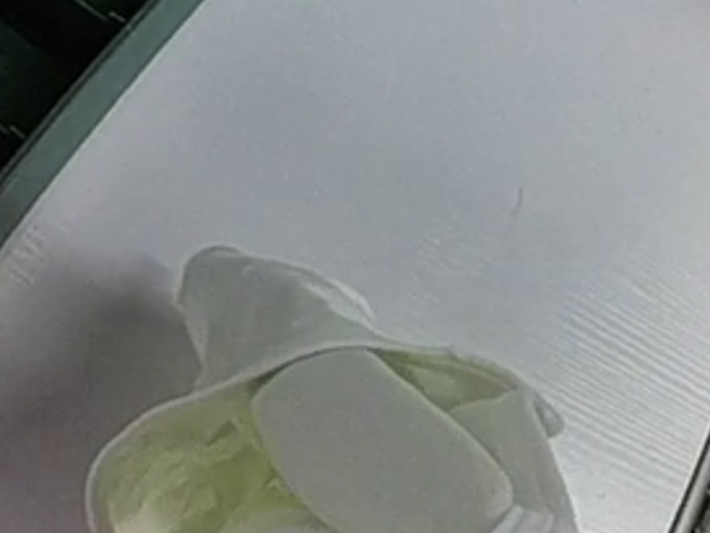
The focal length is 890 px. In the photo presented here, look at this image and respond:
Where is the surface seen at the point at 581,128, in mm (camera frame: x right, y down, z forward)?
(119, -72, 452)

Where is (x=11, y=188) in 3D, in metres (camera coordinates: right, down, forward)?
(-0.127, -0.025, 0.311)

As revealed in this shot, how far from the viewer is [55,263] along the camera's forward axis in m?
0.372

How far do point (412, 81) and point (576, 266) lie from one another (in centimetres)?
12.3

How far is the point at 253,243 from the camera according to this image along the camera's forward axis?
0.396m

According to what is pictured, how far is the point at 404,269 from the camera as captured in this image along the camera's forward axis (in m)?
0.410

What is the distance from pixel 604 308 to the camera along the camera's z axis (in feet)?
1.414

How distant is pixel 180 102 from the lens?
40.2 cm

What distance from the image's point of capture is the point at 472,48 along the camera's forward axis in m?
0.447

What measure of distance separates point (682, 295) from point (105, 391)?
0.290 meters

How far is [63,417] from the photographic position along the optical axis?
35.9 cm

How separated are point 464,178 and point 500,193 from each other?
0.020 metres

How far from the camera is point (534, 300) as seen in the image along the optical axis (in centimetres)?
42.2

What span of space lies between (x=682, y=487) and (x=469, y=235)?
16.8cm

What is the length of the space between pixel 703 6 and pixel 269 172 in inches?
11.45

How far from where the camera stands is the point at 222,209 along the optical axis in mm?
396

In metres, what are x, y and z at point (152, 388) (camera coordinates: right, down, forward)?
(-0.087, 0.053, 0.371)
